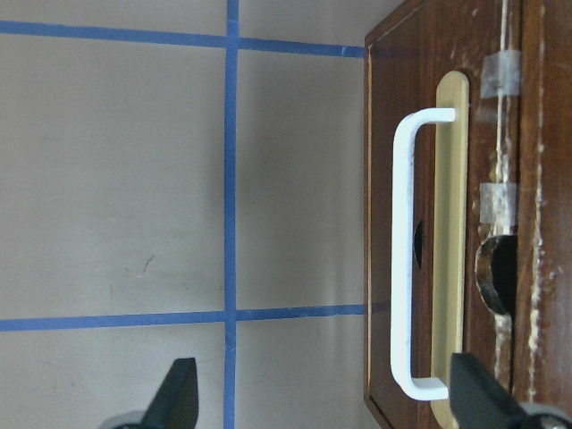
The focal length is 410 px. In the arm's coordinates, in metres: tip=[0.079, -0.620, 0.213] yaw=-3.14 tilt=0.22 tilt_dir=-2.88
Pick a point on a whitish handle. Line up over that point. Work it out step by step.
Whitish handle: pixel (422, 389)
Where the gripper would land: (253, 265)
Error right in the picture ≈ 0.079 m
Error up in the picture ≈ -0.050 m
Picture right, in the arm's axes = (cos(yaw), sin(yaw)) = (cos(-3.14), sin(-3.14)) = (-1.000, -0.002)
Picture up, in the arm's axes = (-sin(yaw), cos(yaw)) = (0.002, -1.000)
Move = error right · picture right + error up · picture up = 0.079 · (-1.000, -0.002) + (-0.050) · (0.002, -1.000) = (-0.079, 0.050) m
New position = tip + move = (0.079, -0.620) + (-0.079, 0.050) = (0.000, -0.570) m
Distance to move = √((-0.079)² + 0.050²) = 0.093 m
Lined up to begin with (within 0.02 m)? 0.093 ≥ 0.02, so no
